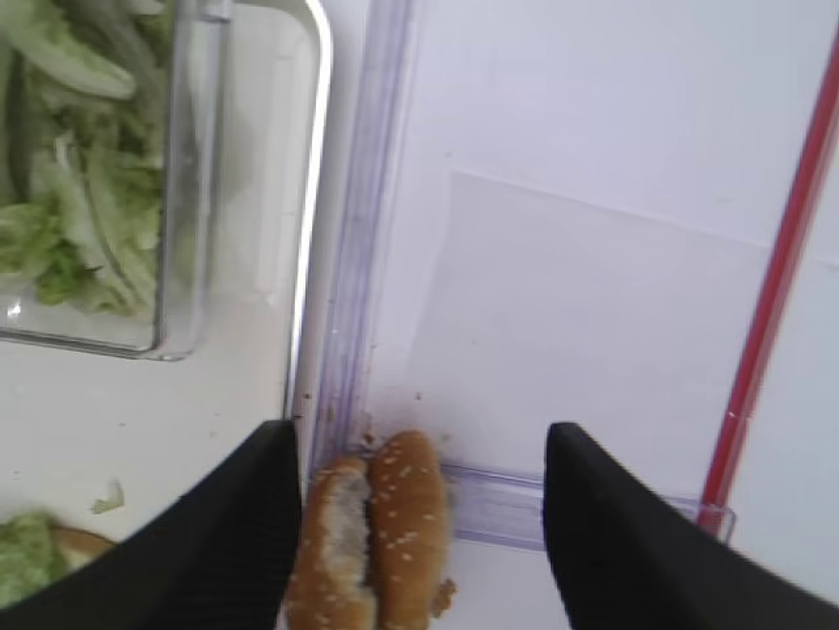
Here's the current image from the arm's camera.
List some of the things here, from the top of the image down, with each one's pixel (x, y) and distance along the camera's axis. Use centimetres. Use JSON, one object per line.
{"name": "green lettuce", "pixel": [38, 29], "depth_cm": 20.9}
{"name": "green lettuce", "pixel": [7, 55], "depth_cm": 21.2}
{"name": "green lettuce", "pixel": [122, 204], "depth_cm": 23.2}
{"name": "clear plastic tray", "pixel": [556, 210], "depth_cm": 25.5}
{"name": "green lettuce", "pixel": [80, 221], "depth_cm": 23.8}
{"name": "green lettuce", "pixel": [30, 234], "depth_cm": 23.9}
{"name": "green lettuce", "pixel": [64, 276], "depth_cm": 24.7}
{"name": "clear plastic container", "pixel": [169, 330], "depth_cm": 27.2}
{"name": "white tray", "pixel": [104, 445], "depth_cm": 29.0}
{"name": "brown bread roll", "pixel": [409, 515], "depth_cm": 21.4}
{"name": "brown bread roll", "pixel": [78, 547], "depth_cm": 29.3}
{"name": "green lettuce", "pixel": [30, 561], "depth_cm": 27.9}
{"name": "brown bread roll", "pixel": [328, 589], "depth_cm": 20.0}

